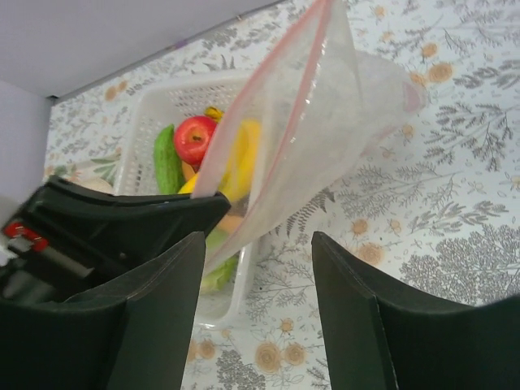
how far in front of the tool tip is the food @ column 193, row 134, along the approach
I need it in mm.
295mm
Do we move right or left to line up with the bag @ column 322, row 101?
right
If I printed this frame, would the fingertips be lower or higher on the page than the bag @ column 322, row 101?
lower
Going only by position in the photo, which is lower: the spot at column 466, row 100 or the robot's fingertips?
the robot's fingertips
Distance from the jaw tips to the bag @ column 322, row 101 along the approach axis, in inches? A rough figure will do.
3in
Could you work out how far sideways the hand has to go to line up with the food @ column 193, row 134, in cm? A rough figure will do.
left: 10cm
